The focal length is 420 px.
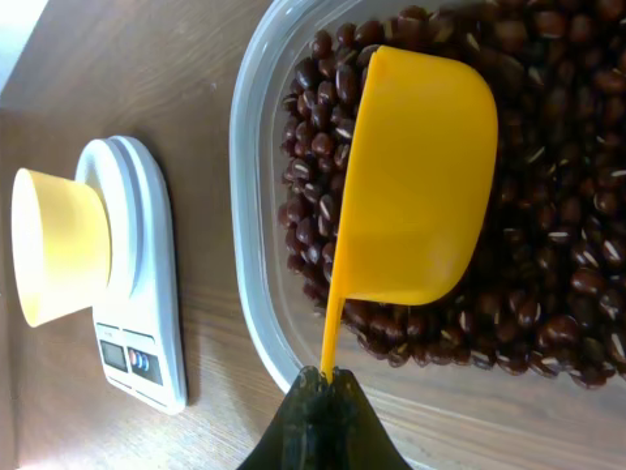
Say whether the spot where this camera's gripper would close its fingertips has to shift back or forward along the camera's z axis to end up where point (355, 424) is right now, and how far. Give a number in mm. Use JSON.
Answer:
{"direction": "back", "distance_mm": 28}

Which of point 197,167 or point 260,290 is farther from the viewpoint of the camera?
point 197,167

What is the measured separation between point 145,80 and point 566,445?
0.38 meters

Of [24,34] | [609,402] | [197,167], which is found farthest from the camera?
[24,34]

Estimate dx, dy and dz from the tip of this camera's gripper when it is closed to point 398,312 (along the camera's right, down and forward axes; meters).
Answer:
(0.019, -0.013, 0.021)

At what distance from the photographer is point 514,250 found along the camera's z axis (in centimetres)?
10.1

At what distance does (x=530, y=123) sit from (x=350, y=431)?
0.264ft

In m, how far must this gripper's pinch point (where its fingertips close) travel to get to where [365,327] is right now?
0.03

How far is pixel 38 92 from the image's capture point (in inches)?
26.40

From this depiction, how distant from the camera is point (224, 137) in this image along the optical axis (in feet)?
0.91

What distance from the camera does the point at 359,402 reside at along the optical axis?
7.4 cm

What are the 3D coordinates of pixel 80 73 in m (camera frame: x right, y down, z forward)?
(-0.275, -0.191, 0.509)

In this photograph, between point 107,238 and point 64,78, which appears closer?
point 107,238

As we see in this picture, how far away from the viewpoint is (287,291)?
0.13m

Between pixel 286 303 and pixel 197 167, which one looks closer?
pixel 286 303

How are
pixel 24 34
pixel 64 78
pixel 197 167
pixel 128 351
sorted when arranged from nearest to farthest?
pixel 197 167 < pixel 128 351 < pixel 64 78 < pixel 24 34

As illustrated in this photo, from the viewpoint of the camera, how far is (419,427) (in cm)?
17.3

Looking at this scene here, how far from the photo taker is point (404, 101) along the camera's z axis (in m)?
0.09

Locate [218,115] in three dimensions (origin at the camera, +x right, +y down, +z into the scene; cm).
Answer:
(-6.2, -7.9, 28.2)

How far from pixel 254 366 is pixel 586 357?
20.1 centimetres

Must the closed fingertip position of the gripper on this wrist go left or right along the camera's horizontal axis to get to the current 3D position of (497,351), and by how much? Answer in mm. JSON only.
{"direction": "right", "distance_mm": 42}

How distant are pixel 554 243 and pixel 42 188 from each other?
0.32 metres

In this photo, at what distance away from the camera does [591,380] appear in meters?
0.09

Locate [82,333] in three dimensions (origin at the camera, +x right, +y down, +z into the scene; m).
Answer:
(-0.284, 0.122, 0.534)

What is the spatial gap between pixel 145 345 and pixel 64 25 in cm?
46.1

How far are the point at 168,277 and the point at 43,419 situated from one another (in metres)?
0.61

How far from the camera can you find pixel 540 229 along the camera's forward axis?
0.10 meters
